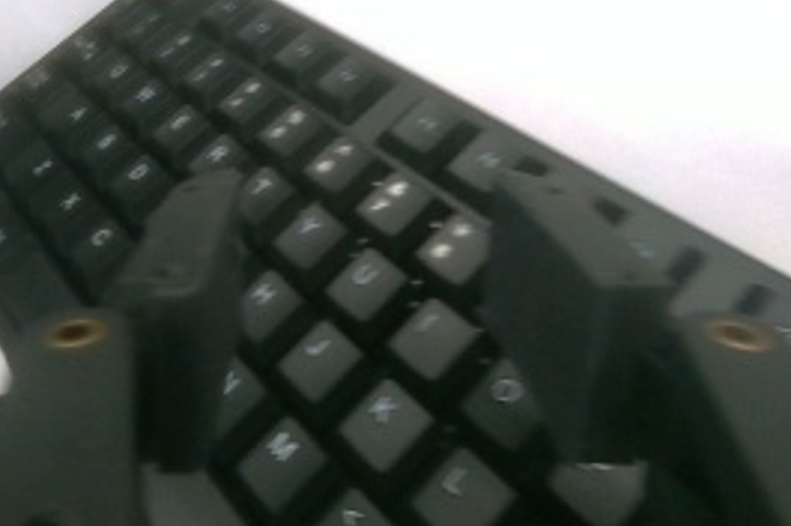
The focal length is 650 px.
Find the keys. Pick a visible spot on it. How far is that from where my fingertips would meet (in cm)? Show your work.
Where the fingertips would meet: pixel (357, 214), depth ≈ 11.2 cm
Keys: pixel (377, 297), depth ≈ 13.9 cm
Ahead = object depth - fingertip depth = 13.9 - 11.2 = 2.7 cm
Right of the fingertips ≈ 0.6 cm
Down from the fingertips ≈ 1.9 cm
Total distance = √(ahead² + right² + down²) = √(2.7² + 0.6² + 1.9²) = 3.4 cm
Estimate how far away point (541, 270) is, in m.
0.081
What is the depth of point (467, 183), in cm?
15.0
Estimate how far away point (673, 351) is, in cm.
6.5
